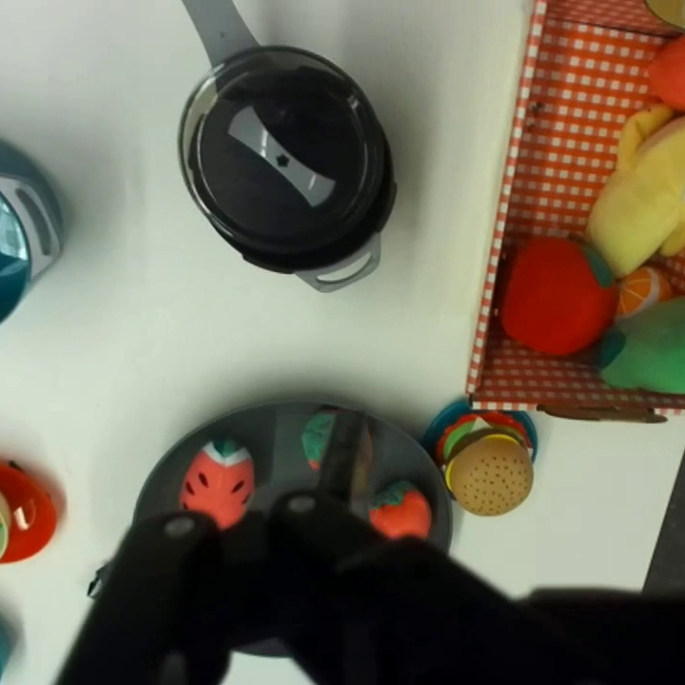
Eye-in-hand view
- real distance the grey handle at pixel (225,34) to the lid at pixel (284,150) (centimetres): 7
